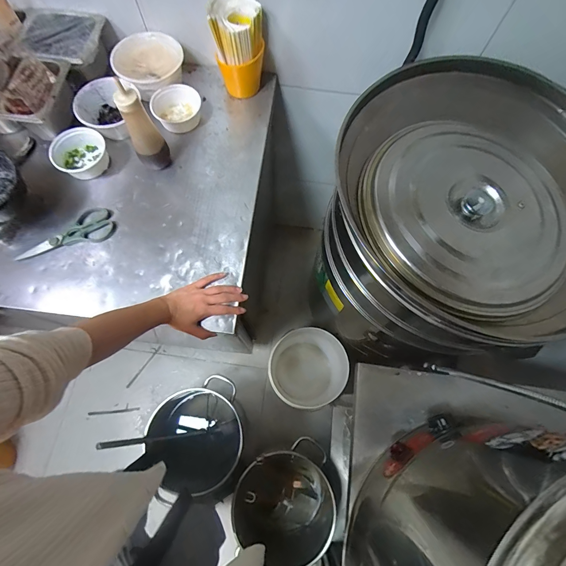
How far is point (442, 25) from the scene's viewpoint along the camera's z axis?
26.75 inches

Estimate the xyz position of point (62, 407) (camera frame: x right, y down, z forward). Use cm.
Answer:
(-90.1, 50.8, 127.7)

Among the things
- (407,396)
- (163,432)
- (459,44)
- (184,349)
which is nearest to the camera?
(407,396)

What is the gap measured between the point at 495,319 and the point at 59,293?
0.865 m

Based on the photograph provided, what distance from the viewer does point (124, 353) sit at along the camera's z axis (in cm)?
133.8

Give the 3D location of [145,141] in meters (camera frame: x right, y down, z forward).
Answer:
(-0.299, -0.309, 0.679)

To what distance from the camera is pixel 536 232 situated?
24.26 inches

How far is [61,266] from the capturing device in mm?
667

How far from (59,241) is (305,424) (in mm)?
1062

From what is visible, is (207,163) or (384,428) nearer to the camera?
(384,428)

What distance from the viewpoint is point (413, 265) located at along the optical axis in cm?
61.2

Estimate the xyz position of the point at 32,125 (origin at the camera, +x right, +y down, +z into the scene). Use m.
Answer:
(-0.577, -0.364, 0.721)

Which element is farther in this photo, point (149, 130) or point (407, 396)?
point (149, 130)

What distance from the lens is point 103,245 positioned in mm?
678

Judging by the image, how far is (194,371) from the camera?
138.5 cm

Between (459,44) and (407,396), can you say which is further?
(459,44)

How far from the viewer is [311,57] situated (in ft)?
3.222

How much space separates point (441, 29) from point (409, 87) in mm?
124

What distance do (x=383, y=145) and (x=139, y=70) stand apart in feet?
2.137

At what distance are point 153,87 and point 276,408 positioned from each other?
1188 mm

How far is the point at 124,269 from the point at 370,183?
1.783 feet

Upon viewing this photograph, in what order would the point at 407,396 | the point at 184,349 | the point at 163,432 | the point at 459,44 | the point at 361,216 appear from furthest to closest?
the point at 184,349, the point at 163,432, the point at 459,44, the point at 361,216, the point at 407,396

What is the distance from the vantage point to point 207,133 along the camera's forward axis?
79.3 cm
